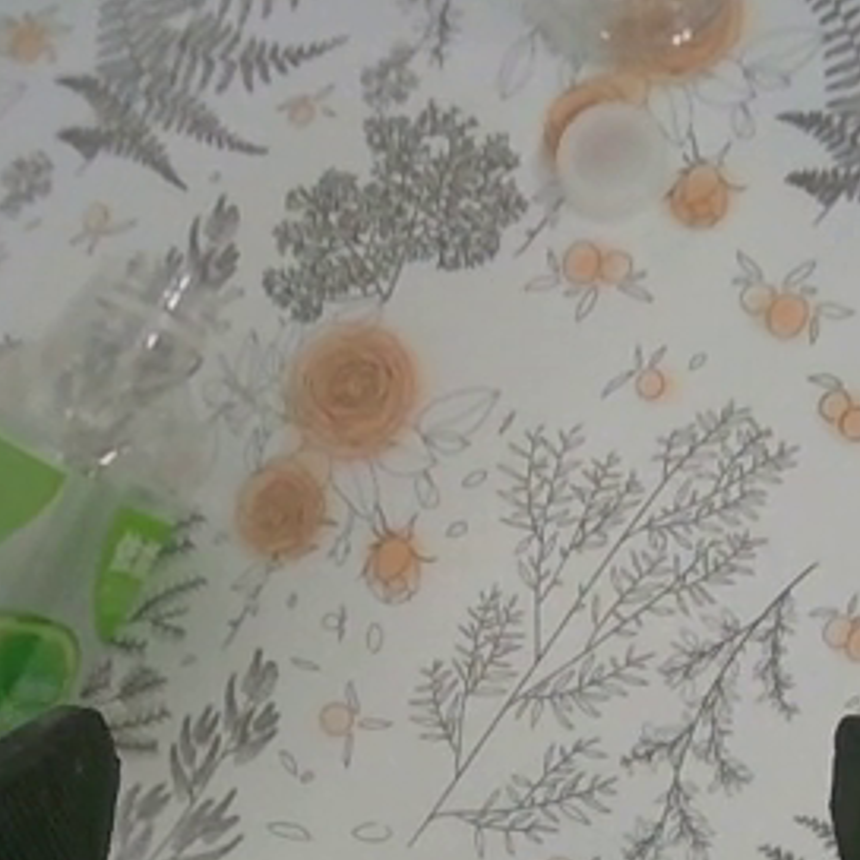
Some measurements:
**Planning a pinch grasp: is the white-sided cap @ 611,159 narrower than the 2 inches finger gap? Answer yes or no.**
Yes.

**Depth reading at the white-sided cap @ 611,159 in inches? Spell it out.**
Fourteen inches.

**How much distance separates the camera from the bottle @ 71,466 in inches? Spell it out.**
Thirteen inches.

